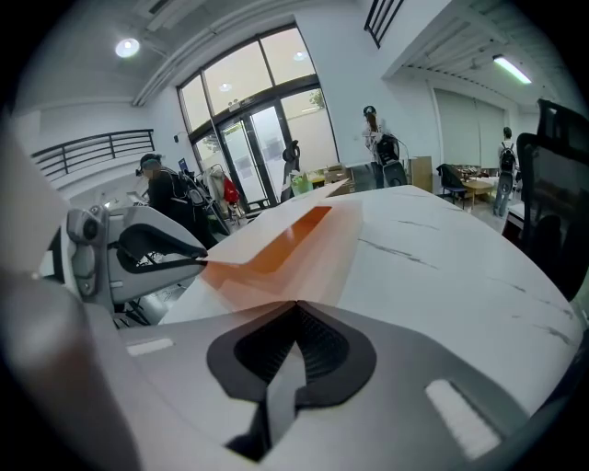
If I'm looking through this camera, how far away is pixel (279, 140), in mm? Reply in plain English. The distance between the lens and pixel (279, 140) is 2627 millimetres.
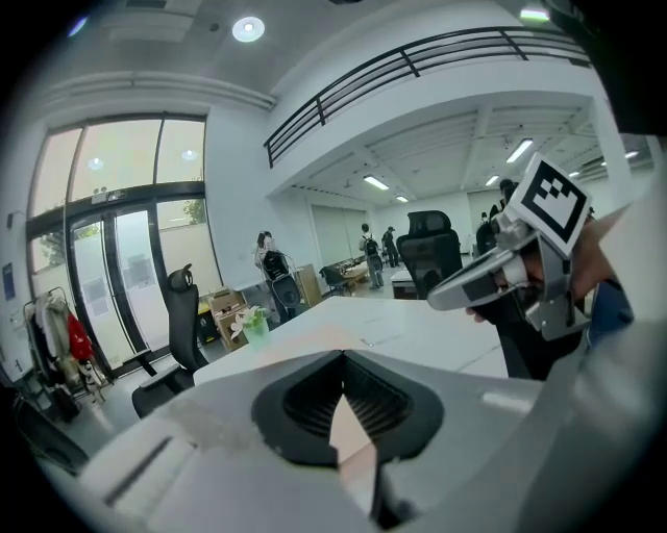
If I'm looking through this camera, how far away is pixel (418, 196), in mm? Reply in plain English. The distance between the lens and pixel (418, 196) is 4600 millimetres.
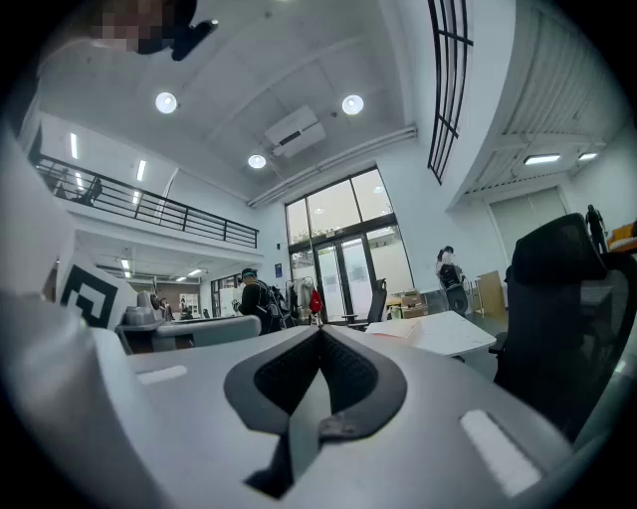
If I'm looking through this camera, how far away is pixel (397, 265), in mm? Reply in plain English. The distance between the lens and pixel (397, 265) is 3415 millimetres.
